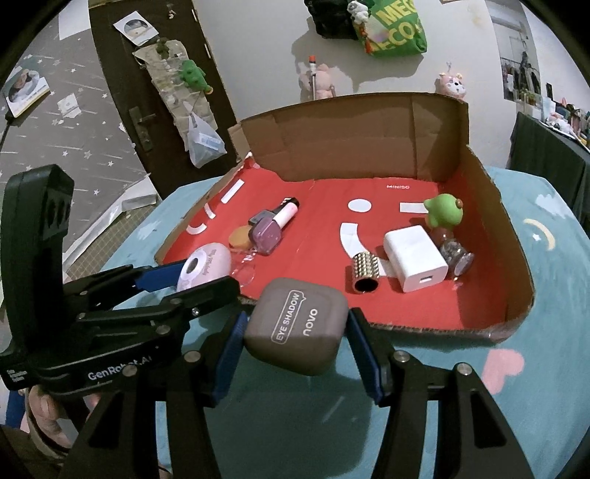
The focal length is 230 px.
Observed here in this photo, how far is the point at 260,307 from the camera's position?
0.374 feet

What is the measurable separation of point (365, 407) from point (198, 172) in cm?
138.0

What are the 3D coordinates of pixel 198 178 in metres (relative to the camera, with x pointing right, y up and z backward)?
(-0.578, 0.464, -1.207)

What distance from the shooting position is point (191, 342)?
8.31 inches

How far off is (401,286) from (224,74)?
1691 mm

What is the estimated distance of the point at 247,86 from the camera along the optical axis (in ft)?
3.84

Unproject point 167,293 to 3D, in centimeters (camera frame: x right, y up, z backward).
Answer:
(-17.9, -5.3, -27.6)

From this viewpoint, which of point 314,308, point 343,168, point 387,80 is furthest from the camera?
point 387,80

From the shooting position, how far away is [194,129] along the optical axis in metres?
1.00

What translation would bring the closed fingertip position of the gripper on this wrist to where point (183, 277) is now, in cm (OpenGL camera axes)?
(-8.3, 2.1, -2.1)

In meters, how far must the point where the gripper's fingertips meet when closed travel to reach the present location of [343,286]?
0.09

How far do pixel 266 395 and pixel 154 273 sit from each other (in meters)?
0.13

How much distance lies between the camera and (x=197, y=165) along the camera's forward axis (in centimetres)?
113.7

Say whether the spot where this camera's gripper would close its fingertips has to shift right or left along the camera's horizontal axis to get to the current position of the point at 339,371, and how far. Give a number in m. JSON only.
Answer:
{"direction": "right", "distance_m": 0.033}

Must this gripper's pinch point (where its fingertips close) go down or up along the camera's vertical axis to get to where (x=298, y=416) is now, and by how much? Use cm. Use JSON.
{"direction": "down", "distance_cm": 8.4}

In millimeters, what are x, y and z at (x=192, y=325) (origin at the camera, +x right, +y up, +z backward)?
(-116, -79, -226)

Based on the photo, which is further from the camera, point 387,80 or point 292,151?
point 387,80

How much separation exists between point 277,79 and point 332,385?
1.51 metres

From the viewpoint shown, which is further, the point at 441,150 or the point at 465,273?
the point at 441,150

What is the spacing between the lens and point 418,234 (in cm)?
19.6

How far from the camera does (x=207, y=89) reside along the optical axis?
3.348 ft

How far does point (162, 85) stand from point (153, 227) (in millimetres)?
972

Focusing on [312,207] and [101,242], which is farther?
[101,242]

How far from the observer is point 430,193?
0.898 ft

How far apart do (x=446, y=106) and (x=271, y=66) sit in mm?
1306

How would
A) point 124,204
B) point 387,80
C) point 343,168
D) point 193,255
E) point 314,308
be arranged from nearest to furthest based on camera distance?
point 314,308
point 193,255
point 343,168
point 124,204
point 387,80

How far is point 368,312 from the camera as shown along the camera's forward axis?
184mm
